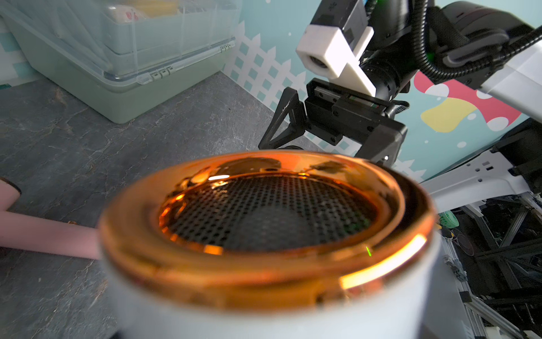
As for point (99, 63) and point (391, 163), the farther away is point (99, 63).
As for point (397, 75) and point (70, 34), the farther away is point (70, 34).
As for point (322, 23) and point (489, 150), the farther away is point (489, 150).
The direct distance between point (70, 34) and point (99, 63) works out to 4.6cm.
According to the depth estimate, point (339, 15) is 13.0cm from the camera.
